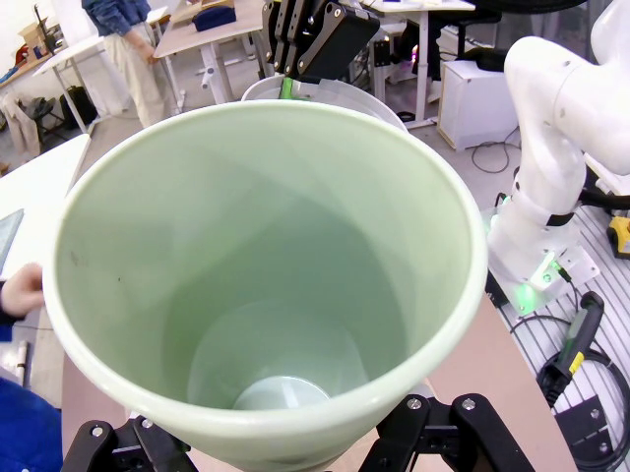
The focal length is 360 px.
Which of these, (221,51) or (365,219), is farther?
(221,51)

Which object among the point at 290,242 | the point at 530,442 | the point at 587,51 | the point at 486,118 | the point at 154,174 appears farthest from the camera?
the point at 587,51

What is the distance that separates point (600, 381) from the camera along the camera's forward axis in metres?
0.428

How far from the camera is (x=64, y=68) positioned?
234.4 cm

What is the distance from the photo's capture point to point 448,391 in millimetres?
352

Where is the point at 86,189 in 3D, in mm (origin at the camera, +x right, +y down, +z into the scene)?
(-58, -14, 81)

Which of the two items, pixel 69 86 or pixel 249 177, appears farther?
pixel 69 86

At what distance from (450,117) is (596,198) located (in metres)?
1.472

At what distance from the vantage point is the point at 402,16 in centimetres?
170.9

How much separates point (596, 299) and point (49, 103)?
3862 millimetres

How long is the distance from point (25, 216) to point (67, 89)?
283.5 centimetres

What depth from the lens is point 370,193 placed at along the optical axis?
0.110 m

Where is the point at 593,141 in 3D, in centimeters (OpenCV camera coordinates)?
(33.9, -12.2, 31.5)

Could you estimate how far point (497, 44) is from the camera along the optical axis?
281.2cm

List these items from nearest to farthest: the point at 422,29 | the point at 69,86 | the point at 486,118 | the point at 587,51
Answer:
the point at 422,29, the point at 486,118, the point at 587,51, the point at 69,86

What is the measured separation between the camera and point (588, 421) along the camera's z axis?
1.250 feet

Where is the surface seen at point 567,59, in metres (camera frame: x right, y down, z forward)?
(0.332, -0.235, 0.324)

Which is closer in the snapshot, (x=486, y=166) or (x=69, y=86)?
(x=486, y=166)

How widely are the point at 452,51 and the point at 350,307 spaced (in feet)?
11.128

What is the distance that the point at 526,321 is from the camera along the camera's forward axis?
530mm

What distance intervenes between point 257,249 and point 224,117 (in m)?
0.049

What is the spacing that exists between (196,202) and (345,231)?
5.1cm

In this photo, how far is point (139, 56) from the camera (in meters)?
1.555
